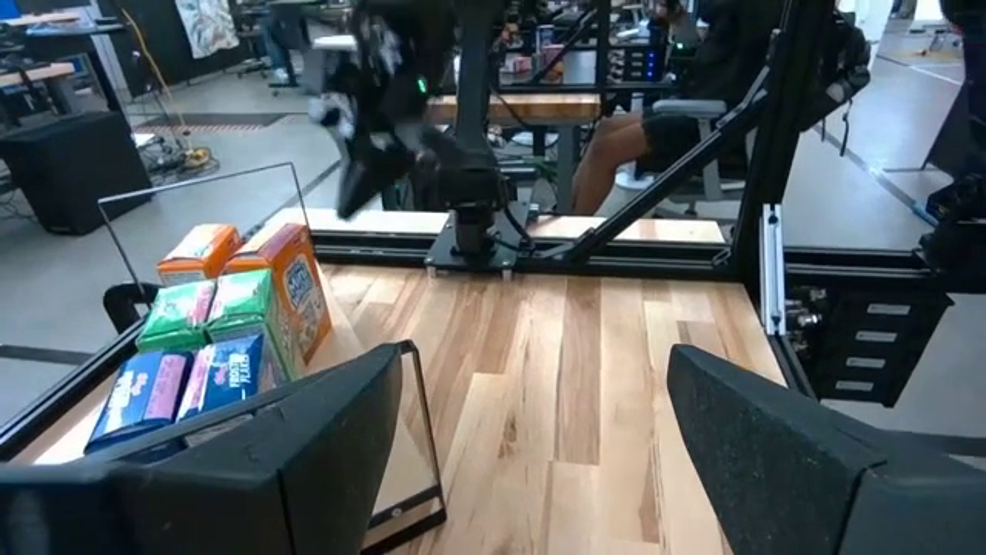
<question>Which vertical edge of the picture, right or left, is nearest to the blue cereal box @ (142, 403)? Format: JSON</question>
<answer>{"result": "left"}</answer>
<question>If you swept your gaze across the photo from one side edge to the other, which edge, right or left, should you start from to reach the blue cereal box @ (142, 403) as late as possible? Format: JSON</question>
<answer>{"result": "right"}</answer>
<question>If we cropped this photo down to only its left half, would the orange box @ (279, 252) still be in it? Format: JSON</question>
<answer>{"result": "yes"}</answer>
